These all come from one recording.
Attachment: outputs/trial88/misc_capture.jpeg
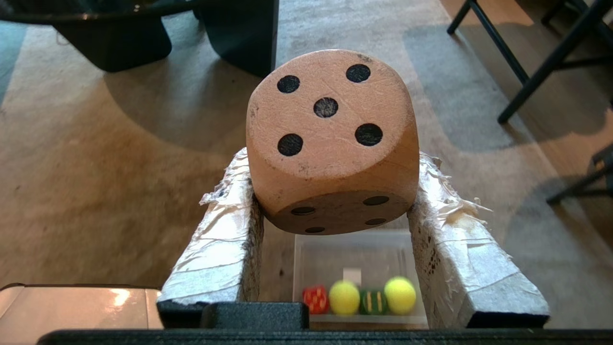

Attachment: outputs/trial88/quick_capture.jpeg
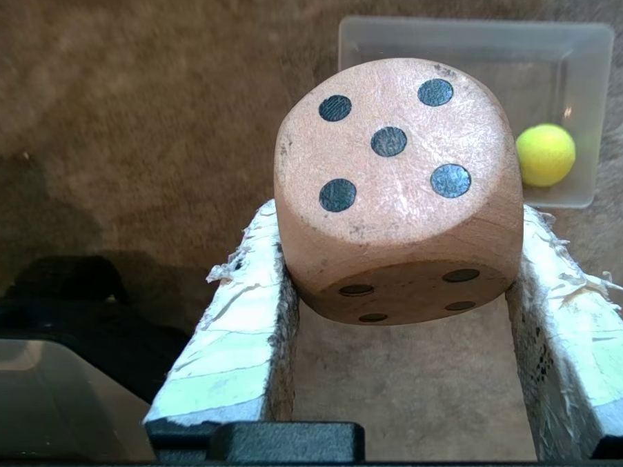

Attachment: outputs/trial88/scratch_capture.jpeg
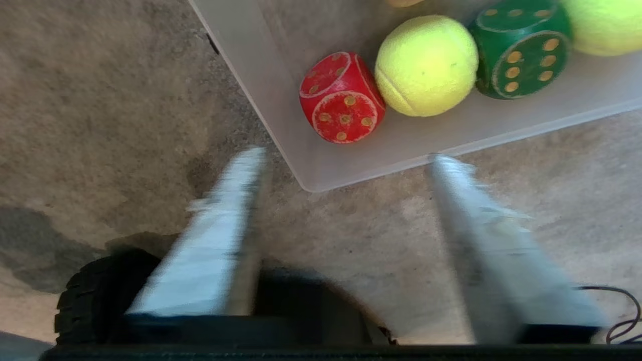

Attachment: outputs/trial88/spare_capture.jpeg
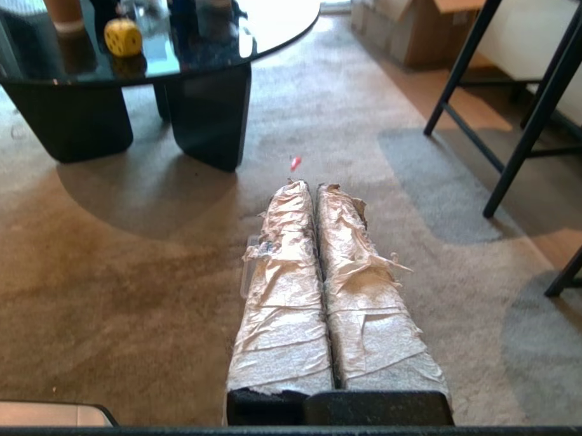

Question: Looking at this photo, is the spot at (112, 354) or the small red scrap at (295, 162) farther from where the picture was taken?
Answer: The small red scrap at (295, 162) is farther.

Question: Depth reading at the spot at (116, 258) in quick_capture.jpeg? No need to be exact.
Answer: I'd say 23 inches.

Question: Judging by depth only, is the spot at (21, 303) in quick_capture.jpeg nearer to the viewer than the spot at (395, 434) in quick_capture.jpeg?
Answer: Yes

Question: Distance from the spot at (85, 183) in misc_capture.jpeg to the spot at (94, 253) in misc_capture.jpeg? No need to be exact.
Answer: approx 8 inches

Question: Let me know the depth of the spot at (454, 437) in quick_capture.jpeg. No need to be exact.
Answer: Approximately 23 inches.

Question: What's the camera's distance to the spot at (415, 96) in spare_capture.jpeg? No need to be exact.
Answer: That's 63 inches.

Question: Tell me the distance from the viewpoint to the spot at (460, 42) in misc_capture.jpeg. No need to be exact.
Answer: The spot at (460, 42) in misc_capture.jpeg sits about 42 inches away.

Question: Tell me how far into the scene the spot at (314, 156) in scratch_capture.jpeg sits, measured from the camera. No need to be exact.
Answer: About 10 inches.

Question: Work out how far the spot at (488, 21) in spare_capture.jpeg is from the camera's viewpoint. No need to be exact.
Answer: Depth: 44 inches.

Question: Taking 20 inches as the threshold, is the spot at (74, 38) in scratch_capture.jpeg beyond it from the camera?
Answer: No

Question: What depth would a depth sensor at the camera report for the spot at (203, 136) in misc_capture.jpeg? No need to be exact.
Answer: About 35 inches from the camera.

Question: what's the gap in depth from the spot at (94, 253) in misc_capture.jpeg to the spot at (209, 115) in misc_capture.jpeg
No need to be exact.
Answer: It's 7 inches farther away.

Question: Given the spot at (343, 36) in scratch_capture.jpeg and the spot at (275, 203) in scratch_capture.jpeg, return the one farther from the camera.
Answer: The spot at (275, 203) in scratch_capture.jpeg is the farther one.

